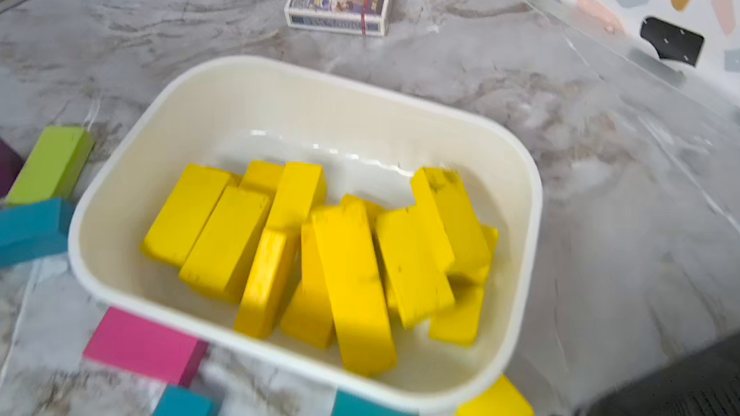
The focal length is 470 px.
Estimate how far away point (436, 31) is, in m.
0.421
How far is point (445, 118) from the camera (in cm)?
30.0
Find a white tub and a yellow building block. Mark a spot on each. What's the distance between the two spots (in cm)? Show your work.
White tub: at (247, 109), depth: about 33.7 cm
Yellow building block: at (200, 188), depth: about 29.7 cm
Offset in the image plane: about 5.3 cm
Depth offset = 33.7 - 29.7 = 4.0 cm
Straight-line distance = sqrt(offset in the image plane^2 + depth offset^2) = sqrt(5.3^2 + 4.0^2) = 6.6 cm
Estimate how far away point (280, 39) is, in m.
0.410
